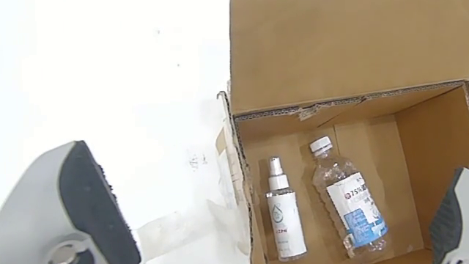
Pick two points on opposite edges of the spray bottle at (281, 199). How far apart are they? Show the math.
Real size ≈ 13.8 cm
Endpoints: (272, 157), (294, 258)
Size in the image = √((294 - 272)² + (258 - 157)²) = 103 px
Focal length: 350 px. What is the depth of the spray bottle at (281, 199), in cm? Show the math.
Distance = focal length · real size / size in the image = 350 · 13.8 / 103 = 46.9 cm
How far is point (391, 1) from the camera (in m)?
0.306
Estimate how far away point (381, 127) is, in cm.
56.5
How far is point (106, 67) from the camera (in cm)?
47.1
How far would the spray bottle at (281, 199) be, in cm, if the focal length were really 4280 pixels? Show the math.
Distance = focal length · real size / size in the image = 4280 · 13.8 / 103 = 573.4 cm
